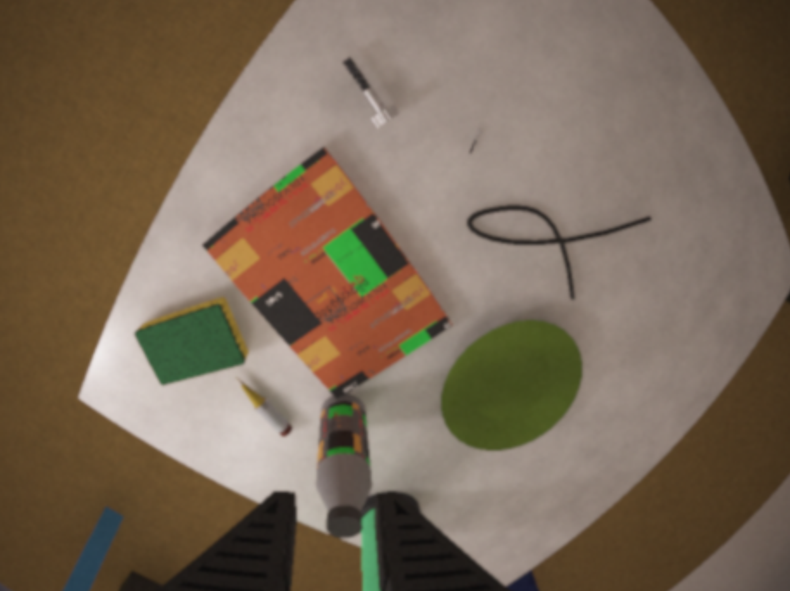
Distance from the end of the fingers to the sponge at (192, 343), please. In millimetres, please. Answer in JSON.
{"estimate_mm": 327}

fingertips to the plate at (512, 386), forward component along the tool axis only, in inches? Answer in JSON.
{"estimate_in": 11.4}

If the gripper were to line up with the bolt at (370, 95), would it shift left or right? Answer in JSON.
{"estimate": "right"}

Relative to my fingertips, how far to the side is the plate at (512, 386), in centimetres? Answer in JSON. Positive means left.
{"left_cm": -20.1}

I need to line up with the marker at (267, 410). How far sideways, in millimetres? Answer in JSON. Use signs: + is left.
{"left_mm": 75}

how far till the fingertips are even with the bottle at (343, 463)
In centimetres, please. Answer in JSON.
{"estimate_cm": 18.3}

